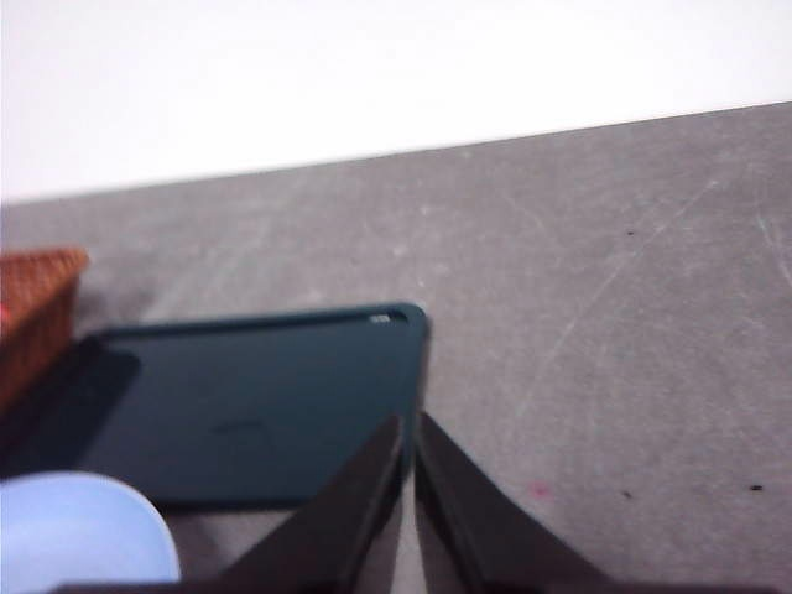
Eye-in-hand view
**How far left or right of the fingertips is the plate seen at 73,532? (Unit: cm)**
left: 16.7 centimeters

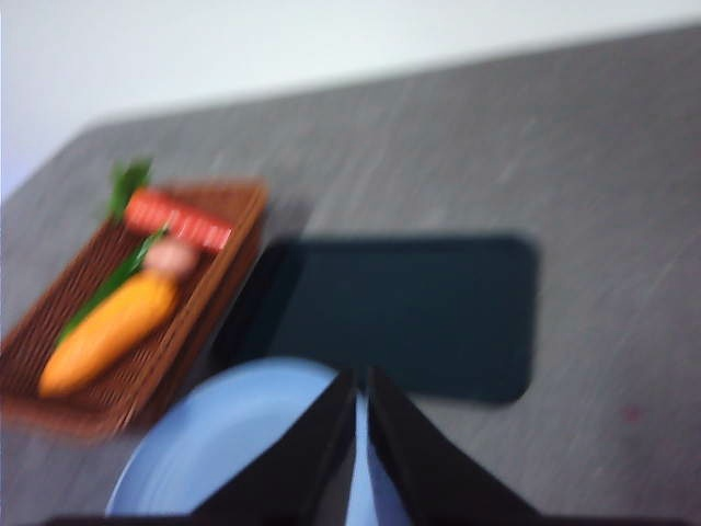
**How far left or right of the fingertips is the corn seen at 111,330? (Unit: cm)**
left: 22.1 centimeters

